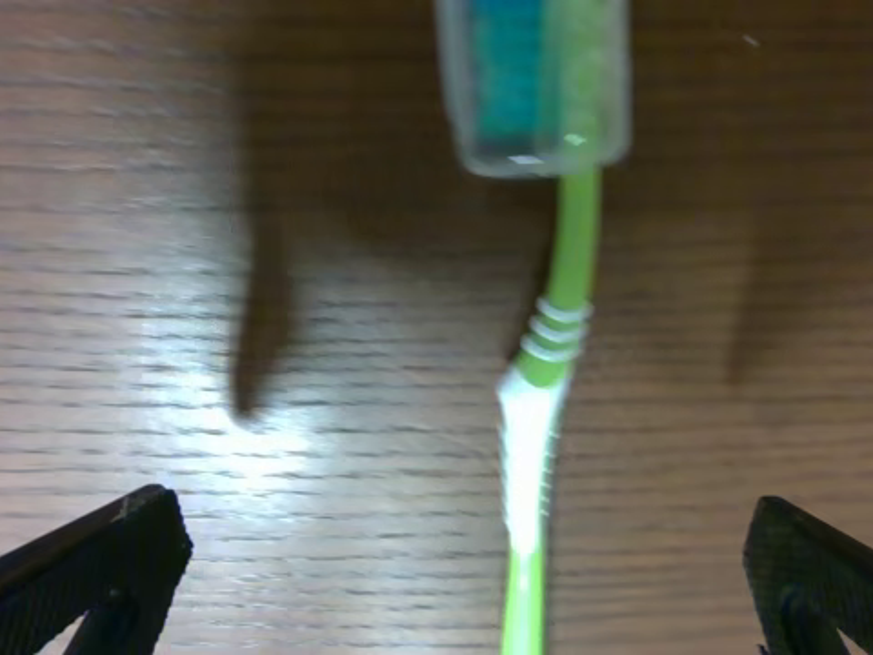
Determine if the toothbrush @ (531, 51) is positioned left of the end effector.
no
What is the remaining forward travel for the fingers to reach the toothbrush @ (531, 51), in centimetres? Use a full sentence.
Counting only the direction the gripper points, the toothbrush @ (531, 51) is ahead of the jaw tips by 2.4 cm.
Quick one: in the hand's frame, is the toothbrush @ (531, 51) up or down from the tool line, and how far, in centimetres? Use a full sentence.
The gripper's vertical error to the toothbrush @ (531, 51), expressed in its own frame, is 7.2 cm up.
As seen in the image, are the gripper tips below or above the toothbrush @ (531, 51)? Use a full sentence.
In the image, the gripper tips are below the toothbrush @ (531, 51).
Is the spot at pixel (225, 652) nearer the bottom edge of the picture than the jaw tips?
Yes.
